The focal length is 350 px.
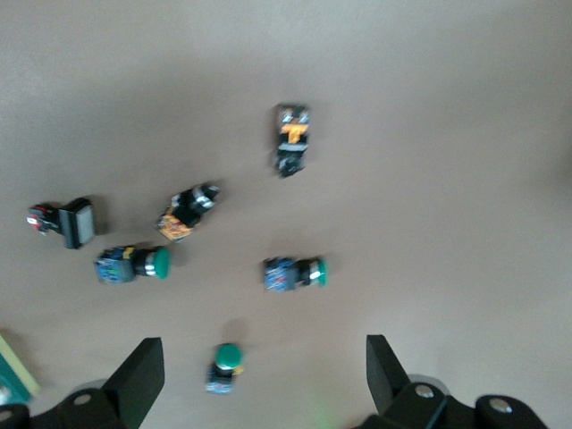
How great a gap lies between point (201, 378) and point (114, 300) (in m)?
0.188

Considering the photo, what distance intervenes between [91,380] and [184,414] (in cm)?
15.8

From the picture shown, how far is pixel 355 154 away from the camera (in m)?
0.401

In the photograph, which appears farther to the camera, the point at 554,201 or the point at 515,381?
the point at 515,381

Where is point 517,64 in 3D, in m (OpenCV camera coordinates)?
(0.251, -0.166, 0.375)

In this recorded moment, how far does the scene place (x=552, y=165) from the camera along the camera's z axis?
1.429 feet

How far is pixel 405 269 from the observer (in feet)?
1.587

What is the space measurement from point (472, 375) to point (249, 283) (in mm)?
444

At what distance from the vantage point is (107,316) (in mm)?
466

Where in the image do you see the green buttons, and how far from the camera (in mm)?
[295,273], 434 mm

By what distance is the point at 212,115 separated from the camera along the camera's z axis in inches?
14.39

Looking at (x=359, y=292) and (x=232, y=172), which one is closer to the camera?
(x=232, y=172)

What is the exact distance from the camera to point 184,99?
0.356m

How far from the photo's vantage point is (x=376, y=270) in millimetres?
479

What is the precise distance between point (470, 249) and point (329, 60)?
1.059 feet

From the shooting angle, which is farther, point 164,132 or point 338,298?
point 338,298

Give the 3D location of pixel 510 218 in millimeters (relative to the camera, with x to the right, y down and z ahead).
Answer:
(302, 3, 465)

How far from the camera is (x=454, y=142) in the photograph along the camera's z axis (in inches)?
16.04
